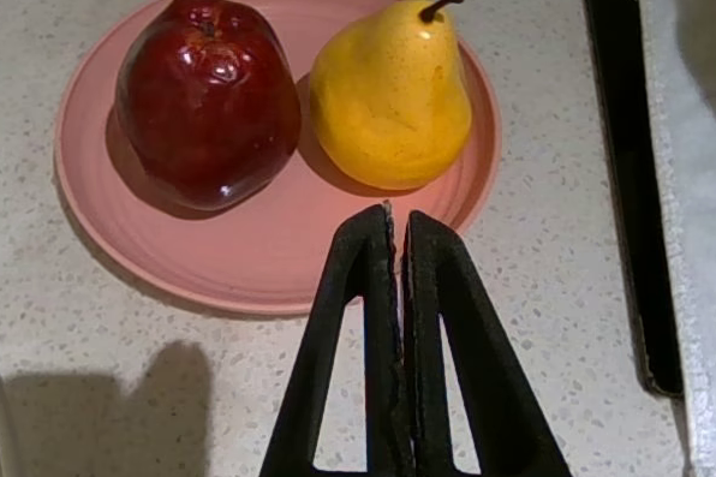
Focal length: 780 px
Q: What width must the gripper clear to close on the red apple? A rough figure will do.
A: 0.07m
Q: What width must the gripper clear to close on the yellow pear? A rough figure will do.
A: 0.06m
